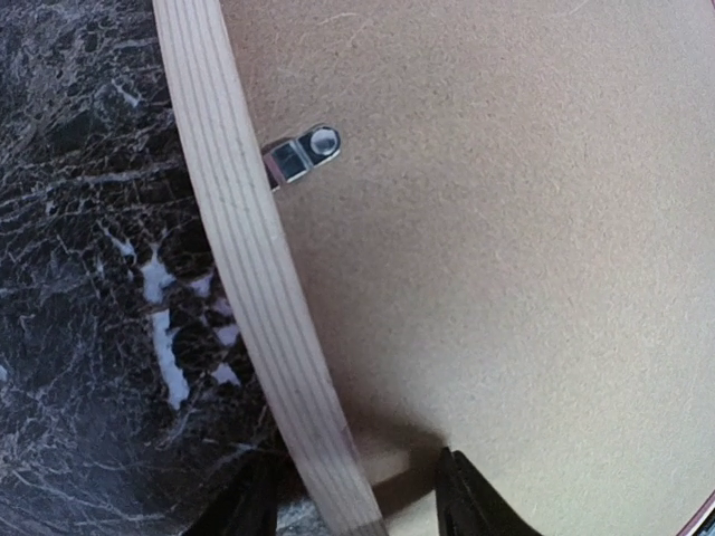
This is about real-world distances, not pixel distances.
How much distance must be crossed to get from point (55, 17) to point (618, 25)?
0.652 ft

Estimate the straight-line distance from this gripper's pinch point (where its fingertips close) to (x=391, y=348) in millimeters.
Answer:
35

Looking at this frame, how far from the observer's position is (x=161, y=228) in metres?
0.08

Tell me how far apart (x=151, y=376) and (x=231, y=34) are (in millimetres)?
89

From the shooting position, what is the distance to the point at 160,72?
80mm

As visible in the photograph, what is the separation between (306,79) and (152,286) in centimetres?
6.2

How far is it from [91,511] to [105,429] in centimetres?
3.4

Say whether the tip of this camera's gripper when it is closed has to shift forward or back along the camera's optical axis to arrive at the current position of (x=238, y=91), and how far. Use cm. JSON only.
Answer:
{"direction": "back", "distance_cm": 1.8}

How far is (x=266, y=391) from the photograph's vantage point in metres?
0.08

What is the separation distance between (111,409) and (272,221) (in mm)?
67

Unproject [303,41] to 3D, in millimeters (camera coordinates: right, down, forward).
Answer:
(-11, -56, 83)

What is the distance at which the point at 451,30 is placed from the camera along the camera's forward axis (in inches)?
3.57

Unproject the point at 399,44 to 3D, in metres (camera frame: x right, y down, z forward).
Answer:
(0.014, -0.059, 0.088)

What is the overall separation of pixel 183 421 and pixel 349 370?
0.05m

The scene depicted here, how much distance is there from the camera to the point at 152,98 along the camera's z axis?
8.1cm

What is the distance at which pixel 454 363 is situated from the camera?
9.6 centimetres

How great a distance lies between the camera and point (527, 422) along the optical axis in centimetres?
10.1

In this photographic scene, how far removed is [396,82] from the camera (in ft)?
0.29

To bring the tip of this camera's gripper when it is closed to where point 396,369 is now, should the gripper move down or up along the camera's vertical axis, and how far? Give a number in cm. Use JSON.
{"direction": "up", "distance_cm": 2.9}

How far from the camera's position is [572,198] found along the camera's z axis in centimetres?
10.1

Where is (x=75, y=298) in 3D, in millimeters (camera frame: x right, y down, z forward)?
(-69, 7, 80)

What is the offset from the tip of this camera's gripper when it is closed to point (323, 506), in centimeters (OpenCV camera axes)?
(-0.8, 0.4, -1.0)
